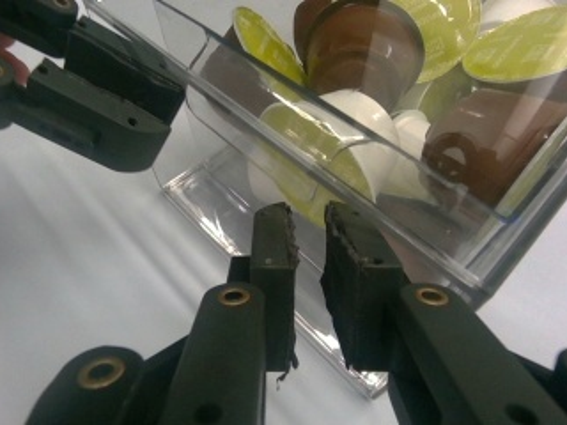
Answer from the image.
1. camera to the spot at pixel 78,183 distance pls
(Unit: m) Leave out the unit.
0.229
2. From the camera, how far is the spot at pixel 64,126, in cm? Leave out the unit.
10.7
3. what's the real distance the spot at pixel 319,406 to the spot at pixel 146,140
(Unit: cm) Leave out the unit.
12.4
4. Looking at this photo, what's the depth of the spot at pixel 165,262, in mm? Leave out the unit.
197
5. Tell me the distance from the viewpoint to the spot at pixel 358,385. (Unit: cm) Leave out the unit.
16.3
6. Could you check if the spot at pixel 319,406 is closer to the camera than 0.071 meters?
No
